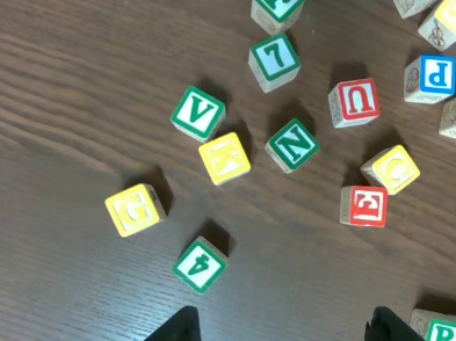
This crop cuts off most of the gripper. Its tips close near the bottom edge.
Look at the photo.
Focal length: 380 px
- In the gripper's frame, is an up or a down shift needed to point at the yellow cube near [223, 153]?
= down
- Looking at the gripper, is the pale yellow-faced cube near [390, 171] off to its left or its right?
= right
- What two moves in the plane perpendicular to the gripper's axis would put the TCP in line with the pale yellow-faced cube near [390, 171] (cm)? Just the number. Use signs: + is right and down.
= 8.5, 4.0
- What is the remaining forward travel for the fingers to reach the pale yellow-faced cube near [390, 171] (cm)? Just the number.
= 20.1
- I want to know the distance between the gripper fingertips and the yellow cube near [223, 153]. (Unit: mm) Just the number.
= 197
